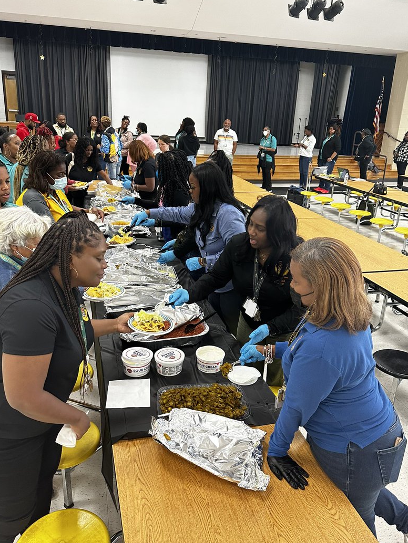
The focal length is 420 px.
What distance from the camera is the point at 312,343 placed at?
127cm

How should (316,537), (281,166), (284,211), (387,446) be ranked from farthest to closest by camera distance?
(281,166) → (284,211) → (387,446) → (316,537)

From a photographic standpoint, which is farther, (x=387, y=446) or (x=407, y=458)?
(x=407, y=458)

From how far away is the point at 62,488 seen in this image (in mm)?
2091

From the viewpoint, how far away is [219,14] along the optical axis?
8.30 metres

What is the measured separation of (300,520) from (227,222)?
173 centimetres

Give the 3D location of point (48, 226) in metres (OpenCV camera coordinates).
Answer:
(-0.69, -0.20, 1.86)

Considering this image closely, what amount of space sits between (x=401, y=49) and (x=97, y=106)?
796 cm

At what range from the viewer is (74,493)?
2.09 m

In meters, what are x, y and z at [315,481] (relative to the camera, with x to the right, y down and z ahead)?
(0.35, 0.67, 1.34)

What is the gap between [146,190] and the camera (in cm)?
452

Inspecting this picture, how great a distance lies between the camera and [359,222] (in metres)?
6.69

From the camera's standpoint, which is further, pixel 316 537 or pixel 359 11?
pixel 359 11

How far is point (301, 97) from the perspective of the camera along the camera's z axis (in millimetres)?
12550

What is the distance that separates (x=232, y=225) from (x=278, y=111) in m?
10.8

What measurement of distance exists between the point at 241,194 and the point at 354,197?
4.18 meters

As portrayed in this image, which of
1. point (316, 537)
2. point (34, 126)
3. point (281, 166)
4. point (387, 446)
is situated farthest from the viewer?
point (281, 166)

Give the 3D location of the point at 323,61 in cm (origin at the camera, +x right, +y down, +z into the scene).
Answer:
(322, -570, 1109)

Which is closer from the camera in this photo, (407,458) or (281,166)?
(407,458)

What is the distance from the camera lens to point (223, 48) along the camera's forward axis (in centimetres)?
1054

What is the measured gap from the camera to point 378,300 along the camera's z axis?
14.7ft

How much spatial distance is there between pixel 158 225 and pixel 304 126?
416 inches

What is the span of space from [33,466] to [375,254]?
327 centimetres
